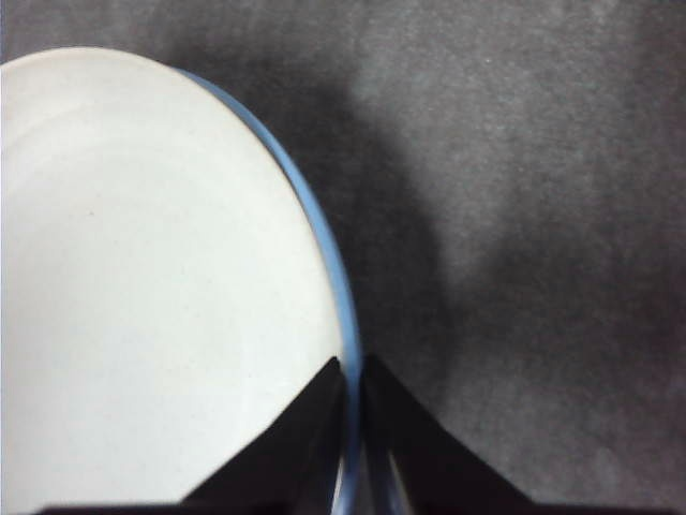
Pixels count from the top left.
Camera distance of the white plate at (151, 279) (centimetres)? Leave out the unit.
16.8
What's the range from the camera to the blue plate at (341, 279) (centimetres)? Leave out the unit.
12.1
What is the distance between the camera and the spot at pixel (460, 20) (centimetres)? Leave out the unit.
14.5
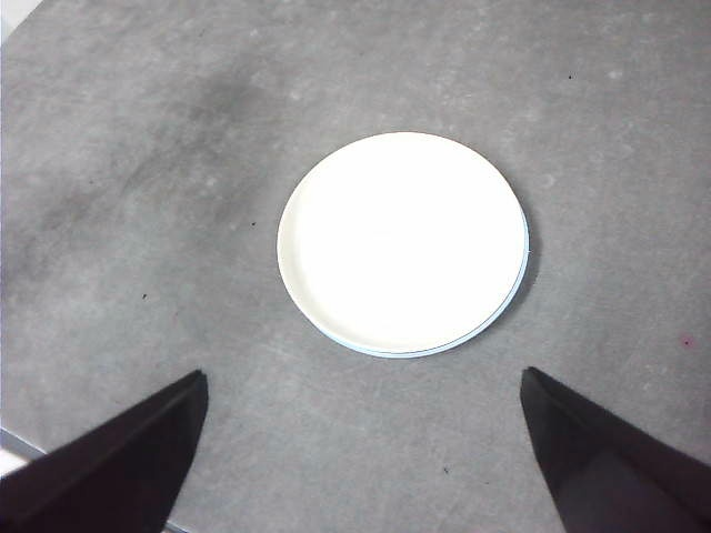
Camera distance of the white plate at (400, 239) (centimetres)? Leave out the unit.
44.0
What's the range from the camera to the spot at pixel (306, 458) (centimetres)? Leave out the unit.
37.3
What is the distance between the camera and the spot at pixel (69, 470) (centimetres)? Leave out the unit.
7.8
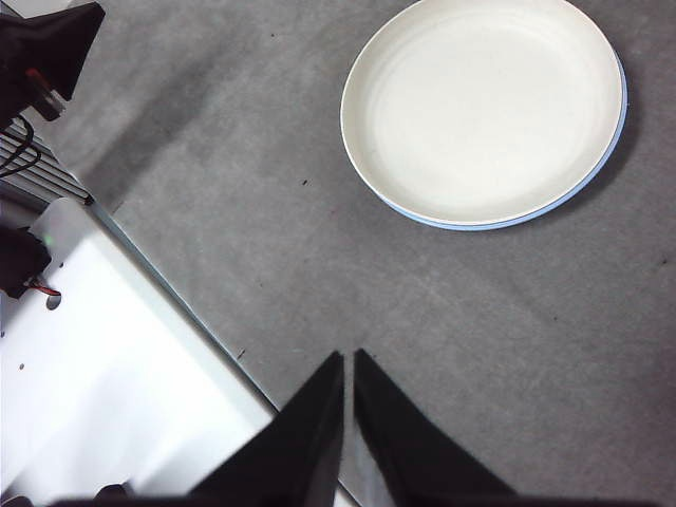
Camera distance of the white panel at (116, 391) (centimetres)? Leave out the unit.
41.7
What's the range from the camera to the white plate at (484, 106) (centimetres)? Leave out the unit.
37.8
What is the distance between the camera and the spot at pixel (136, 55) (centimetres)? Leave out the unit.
55.7
